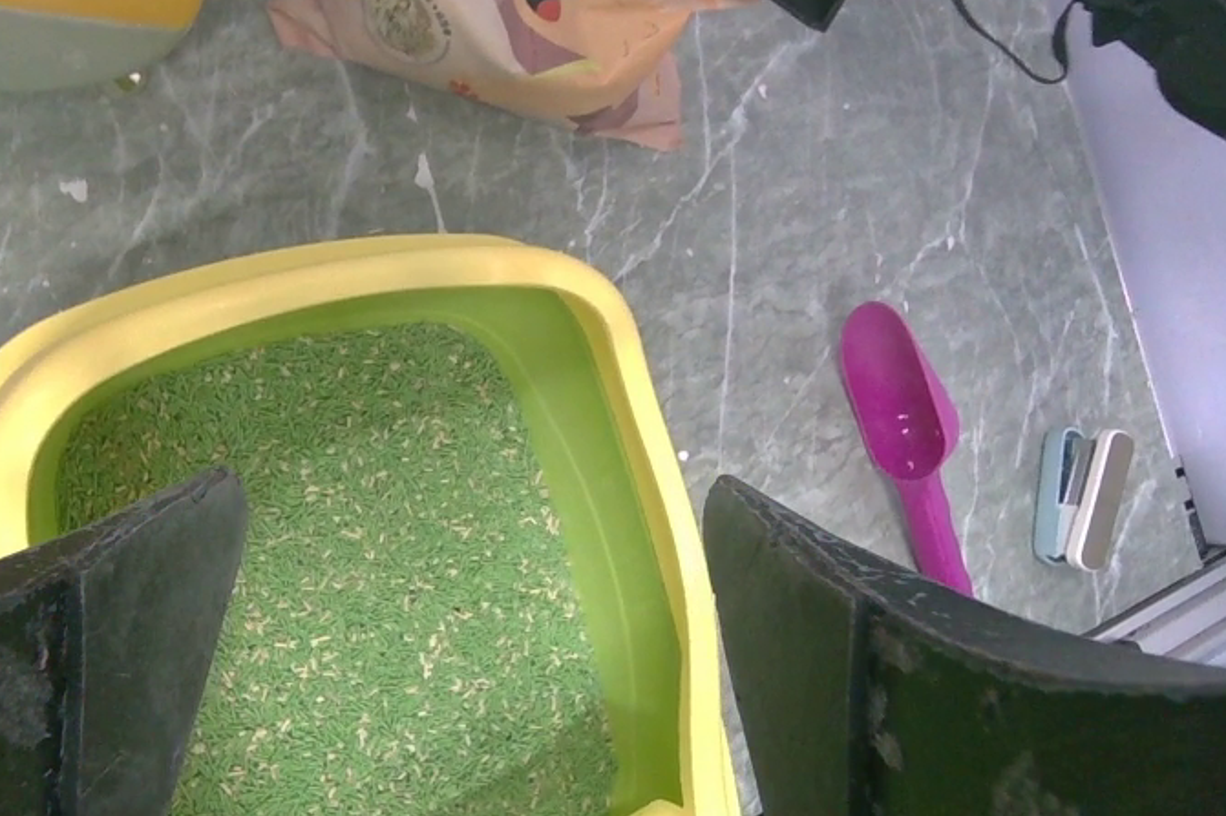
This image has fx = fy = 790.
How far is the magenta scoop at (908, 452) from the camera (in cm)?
51.7
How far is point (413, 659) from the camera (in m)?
0.399
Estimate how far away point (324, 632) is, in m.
0.386
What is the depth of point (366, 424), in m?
0.407
